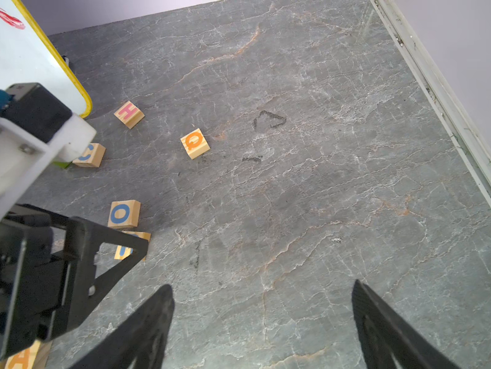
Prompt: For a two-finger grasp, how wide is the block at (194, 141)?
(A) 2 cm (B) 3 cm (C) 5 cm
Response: B

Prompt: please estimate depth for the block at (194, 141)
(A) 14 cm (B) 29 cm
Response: B

